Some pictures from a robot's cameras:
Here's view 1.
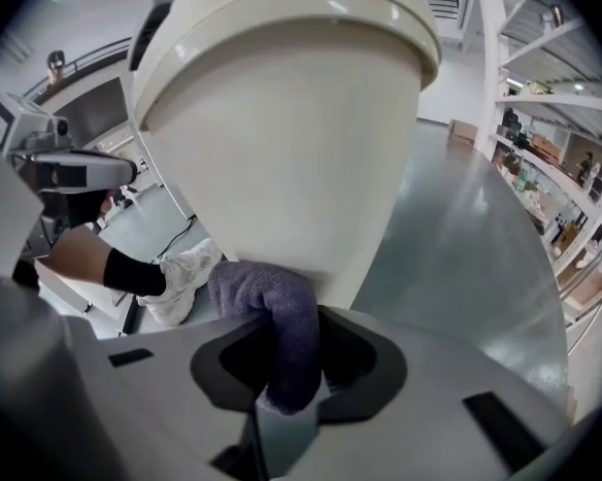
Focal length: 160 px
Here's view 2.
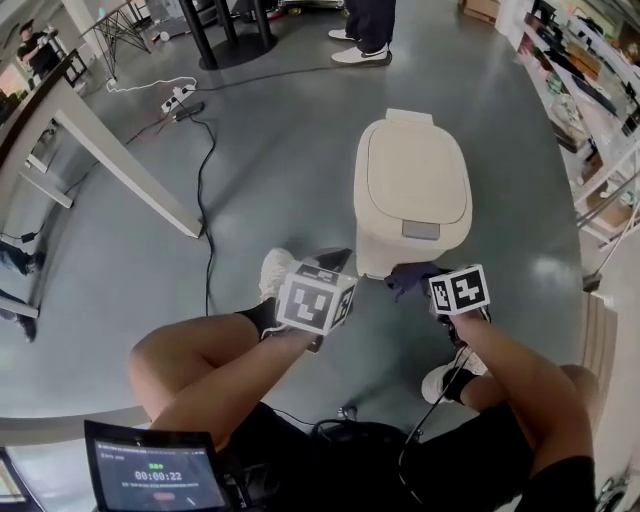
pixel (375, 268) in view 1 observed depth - 39cm
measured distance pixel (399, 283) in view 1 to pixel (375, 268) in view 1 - 7cm
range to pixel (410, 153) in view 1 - 98cm
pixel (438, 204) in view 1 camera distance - 54cm
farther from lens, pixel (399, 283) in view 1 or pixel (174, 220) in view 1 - pixel (174, 220) in view 1
